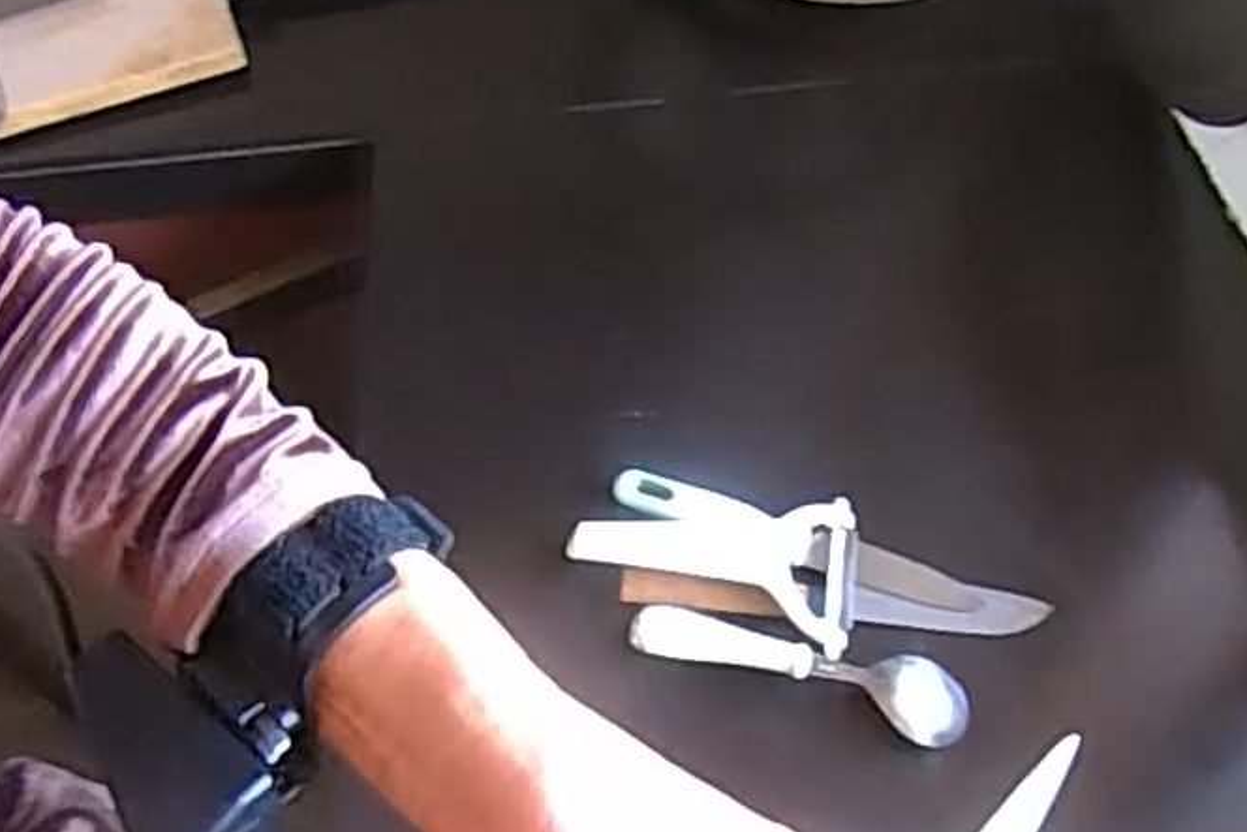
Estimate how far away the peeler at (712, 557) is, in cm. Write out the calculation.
Edge pixels: (571, 535), (849, 644)
Real span across the line of sight ≈ 14.1 cm
Apparent span = sqrt((849 - 571)^2 + (644 - 535)^2) = 299 px
Focal length ≈ 1180 px
Depth = focal length * real span / apparent span = 1180 * 14.1 / 299 = 55.6 cm
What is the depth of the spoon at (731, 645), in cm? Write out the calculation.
Edge pixels: (638, 610), (970, 721)
Real span across the line of sight ≈ 15.5 cm
Apparent span = sqrt((970 - 638)^2 + (721 - 610)^2) = 350 px
Depth = focal length * real span / apparent span = 1180 * 15.5 / 350 = 52.3 cm
